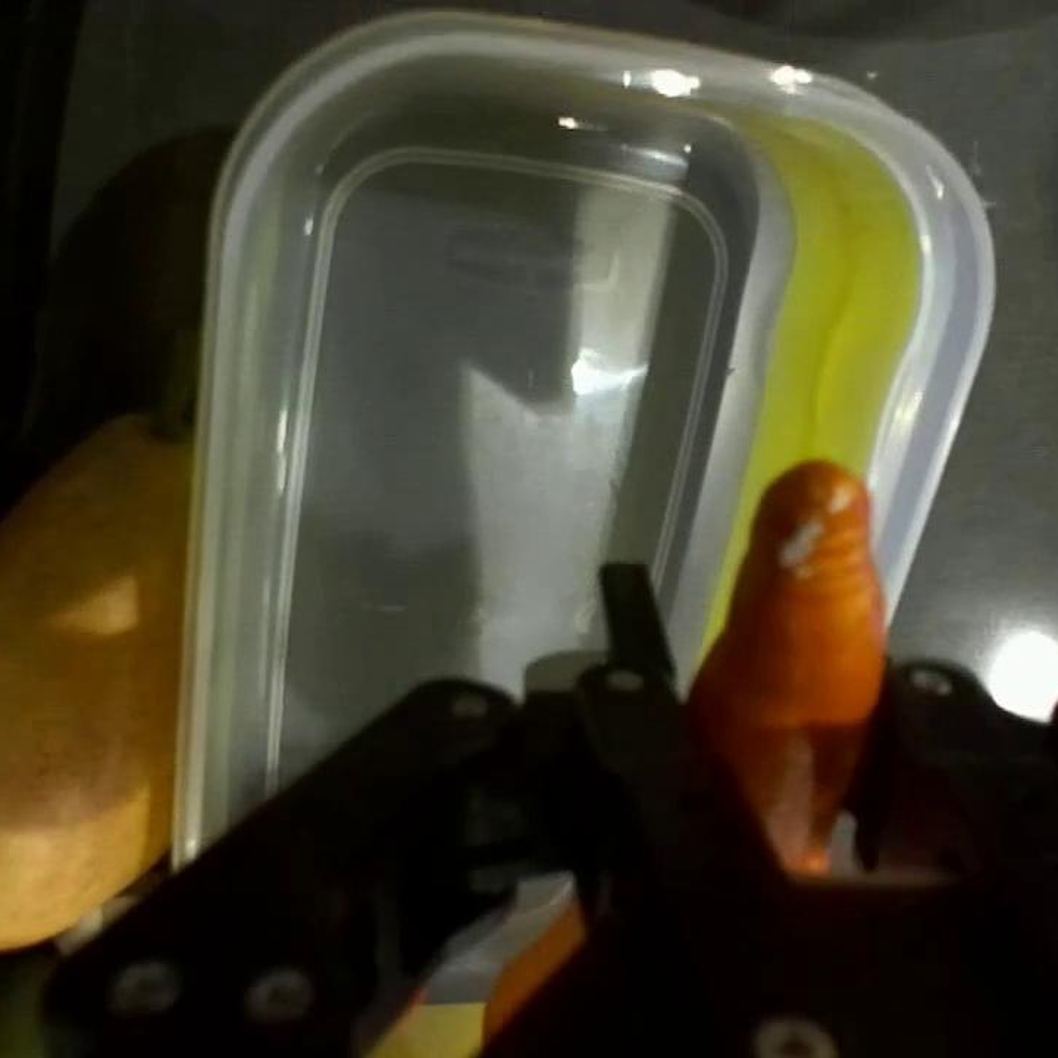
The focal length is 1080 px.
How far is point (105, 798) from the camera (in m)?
0.185
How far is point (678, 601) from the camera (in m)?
0.252
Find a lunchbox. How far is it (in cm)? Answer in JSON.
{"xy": [857, 293], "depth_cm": 18.8}
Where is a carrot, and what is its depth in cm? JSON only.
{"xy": [798, 634], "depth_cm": 12.7}
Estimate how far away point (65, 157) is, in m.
0.193
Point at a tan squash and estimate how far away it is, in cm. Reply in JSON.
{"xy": [13, 706], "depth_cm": 17.6}
